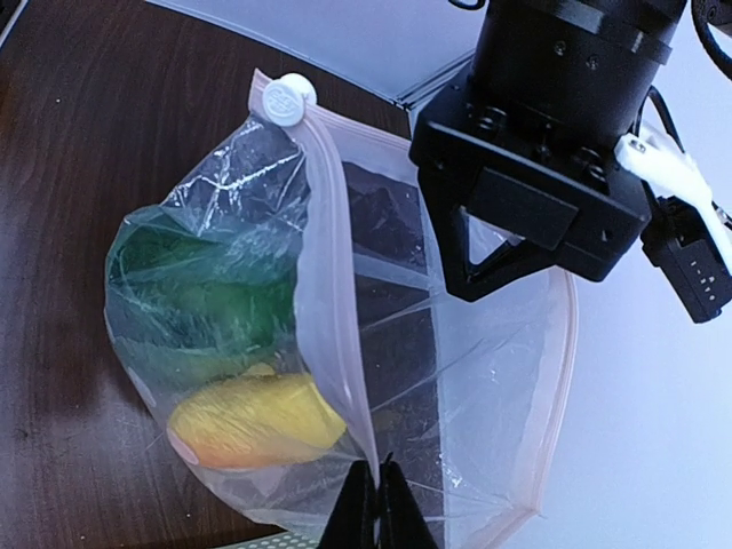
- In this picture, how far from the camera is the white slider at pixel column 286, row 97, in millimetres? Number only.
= 121
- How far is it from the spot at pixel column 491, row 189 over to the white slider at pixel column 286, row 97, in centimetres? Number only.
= 7.6
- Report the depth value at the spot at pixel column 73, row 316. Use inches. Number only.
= 11.7
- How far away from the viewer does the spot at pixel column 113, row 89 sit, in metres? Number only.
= 0.356
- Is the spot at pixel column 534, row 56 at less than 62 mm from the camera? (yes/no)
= No.
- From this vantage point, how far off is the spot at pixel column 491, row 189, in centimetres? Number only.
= 8.9
